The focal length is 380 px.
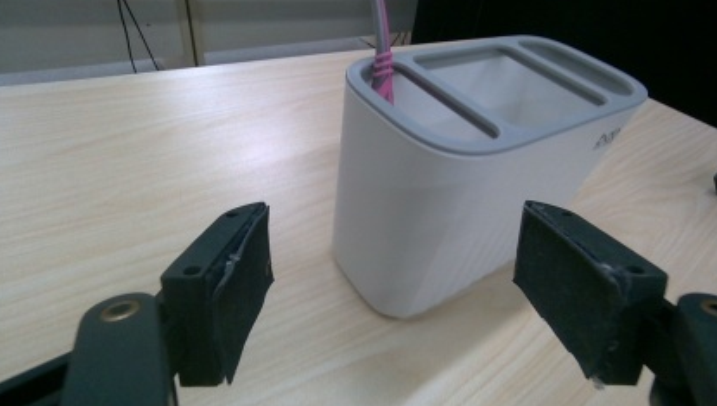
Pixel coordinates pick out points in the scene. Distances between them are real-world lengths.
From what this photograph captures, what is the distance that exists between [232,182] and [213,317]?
0.206 m

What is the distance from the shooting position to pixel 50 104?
11.77 inches

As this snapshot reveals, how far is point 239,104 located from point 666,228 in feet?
1.208

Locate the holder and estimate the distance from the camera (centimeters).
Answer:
[475, 194], 13.9 centimeters

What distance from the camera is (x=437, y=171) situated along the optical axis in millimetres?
127

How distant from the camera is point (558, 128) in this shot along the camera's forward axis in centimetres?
14.2

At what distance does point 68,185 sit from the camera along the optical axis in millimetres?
237

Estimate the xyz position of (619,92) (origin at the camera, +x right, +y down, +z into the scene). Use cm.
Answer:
(13.4, -5.7, 19.1)

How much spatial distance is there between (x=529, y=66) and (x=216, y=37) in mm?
1378

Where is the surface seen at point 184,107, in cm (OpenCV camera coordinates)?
(-15.0, -8.2, 32.2)

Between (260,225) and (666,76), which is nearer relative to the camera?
(260,225)

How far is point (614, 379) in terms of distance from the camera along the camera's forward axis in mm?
71

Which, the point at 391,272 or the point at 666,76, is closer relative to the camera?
the point at 391,272

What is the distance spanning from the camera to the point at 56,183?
0.238 meters

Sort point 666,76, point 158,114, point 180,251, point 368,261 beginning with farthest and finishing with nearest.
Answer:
point 666,76 → point 158,114 → point 180,251 → point 368,261

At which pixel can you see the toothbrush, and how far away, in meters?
[382,47], 0.151 meters

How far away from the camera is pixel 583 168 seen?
0.625 ft

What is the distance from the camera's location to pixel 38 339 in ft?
0.550

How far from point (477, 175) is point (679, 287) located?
0.715ft
